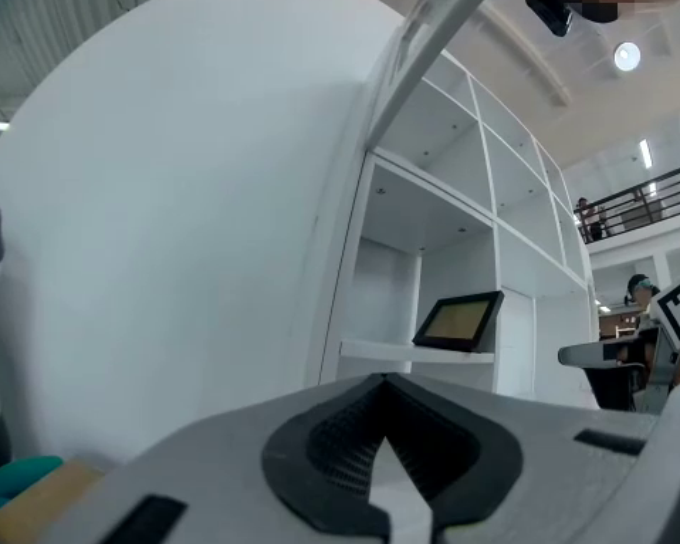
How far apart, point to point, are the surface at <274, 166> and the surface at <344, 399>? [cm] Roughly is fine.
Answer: roughly 53 cm
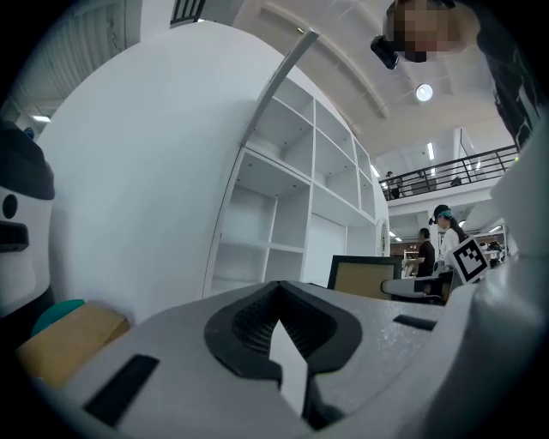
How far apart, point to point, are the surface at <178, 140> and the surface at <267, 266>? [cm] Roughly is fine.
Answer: roughly 68 cm
